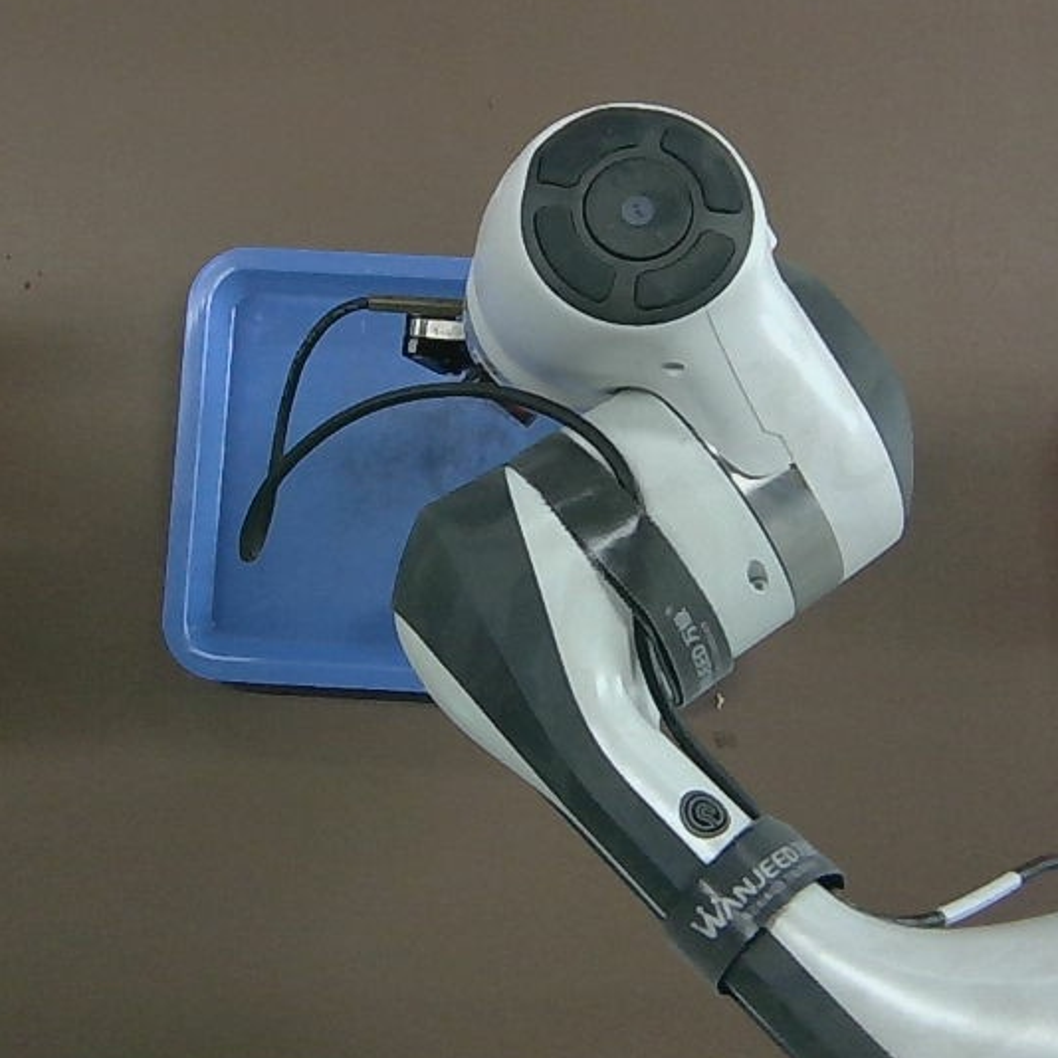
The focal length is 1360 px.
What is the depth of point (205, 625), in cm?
82.8
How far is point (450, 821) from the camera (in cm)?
82.9
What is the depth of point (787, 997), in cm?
36.0
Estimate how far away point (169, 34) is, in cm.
88.4
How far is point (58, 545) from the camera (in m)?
0.85
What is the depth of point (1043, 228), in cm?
87.4
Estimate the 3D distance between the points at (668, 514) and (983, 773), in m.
0.52
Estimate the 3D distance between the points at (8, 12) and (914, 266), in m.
0.61
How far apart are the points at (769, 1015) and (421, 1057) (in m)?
0.52
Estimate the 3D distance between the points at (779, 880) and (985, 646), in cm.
52.4
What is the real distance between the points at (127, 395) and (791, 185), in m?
0.45
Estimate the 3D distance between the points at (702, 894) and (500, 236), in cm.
19.9
